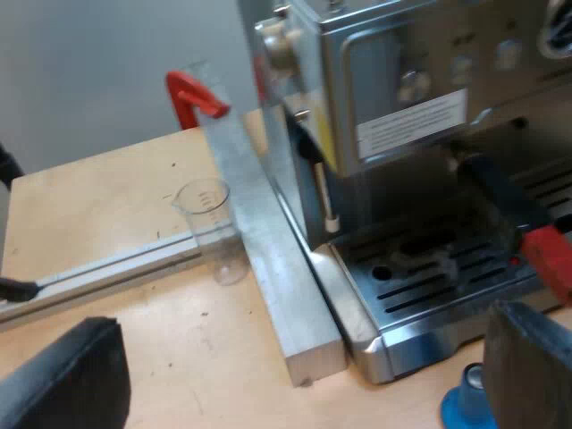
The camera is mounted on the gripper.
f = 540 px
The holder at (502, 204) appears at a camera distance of 33.7 cm.
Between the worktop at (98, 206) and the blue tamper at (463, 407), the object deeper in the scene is the worktop.
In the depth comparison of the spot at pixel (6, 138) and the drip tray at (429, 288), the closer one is the drip tray at (429, 288).
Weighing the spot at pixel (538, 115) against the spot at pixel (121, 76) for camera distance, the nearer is the spot at pixel (538, 115).
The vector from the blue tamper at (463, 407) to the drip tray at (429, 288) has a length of 10.3 cm.
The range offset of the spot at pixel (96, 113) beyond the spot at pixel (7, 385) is 97.0 cm.
